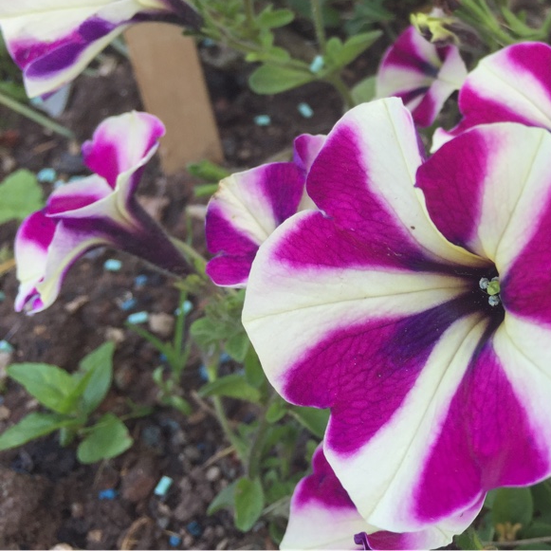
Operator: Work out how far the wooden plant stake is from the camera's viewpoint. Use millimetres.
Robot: 454 mm
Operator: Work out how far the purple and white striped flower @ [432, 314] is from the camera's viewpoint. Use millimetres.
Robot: 267 mm
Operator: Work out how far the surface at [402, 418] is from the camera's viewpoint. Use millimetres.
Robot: 259 mm
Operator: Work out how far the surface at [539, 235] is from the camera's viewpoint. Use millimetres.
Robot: 249 mm
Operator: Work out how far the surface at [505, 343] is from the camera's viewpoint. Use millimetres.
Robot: 256 mm
